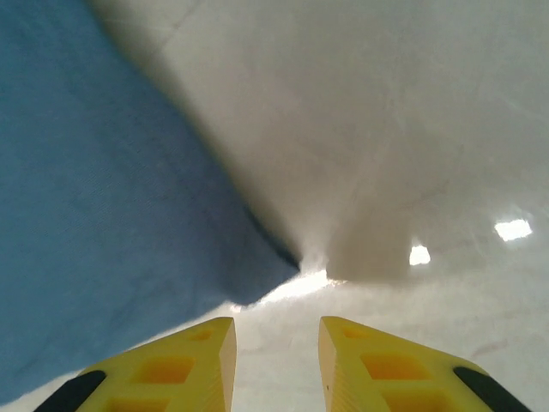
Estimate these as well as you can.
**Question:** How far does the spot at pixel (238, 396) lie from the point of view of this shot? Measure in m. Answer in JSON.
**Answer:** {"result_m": 0.136}

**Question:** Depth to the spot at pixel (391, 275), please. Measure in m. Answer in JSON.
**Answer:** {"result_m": 0.097}

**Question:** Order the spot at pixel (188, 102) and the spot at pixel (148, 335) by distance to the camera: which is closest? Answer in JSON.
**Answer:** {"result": "spot at pixel (188, 102)"}

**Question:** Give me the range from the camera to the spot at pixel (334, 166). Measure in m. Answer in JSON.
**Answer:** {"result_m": 0.087}

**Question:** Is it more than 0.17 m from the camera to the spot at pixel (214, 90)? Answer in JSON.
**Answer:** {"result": false}

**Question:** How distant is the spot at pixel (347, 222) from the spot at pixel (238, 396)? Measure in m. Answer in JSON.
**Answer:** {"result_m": 0.091}

